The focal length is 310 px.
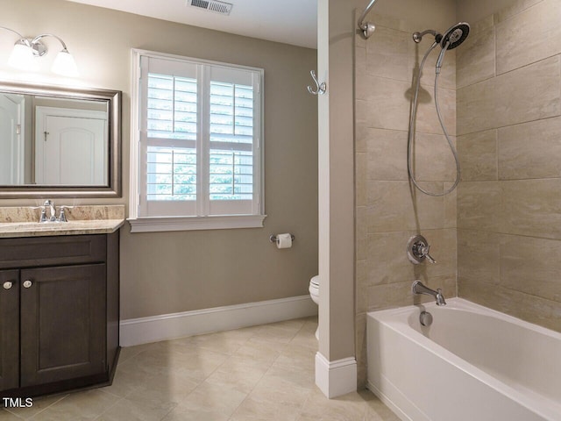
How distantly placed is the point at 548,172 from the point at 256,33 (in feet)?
7.36

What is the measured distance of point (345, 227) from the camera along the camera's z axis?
1701mm

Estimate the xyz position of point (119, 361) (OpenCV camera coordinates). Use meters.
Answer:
(-1.07, 1.01, 2.05)

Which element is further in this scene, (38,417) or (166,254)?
(166,254)

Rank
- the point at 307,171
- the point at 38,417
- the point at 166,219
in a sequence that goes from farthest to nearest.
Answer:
the point at 307,171, the point at 166,219, the point at 38,417

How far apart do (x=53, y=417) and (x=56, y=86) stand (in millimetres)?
1999

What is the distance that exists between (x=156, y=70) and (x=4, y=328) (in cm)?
187

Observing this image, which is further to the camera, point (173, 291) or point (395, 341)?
point (173, 291)

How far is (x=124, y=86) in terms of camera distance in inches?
89.0

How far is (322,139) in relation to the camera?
5.67ft

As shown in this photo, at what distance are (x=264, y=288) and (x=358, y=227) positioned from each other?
128cm

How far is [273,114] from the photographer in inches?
105

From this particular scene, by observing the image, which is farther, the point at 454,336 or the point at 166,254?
the point at 166,254

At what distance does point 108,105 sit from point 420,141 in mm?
2149

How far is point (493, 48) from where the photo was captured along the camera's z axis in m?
1.75

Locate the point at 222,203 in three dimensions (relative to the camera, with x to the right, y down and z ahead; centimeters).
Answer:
(-48, -5, 252)

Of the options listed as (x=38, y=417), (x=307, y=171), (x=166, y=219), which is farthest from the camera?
(x=307, y=171)

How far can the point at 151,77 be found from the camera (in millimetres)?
2301

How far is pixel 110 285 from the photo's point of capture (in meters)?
1.84

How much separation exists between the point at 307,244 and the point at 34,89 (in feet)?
7.68

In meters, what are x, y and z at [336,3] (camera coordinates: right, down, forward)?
(0.30, -1.11, 1.64)

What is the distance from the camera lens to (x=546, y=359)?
145 centimetres

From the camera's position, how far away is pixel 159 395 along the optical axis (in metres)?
1.71
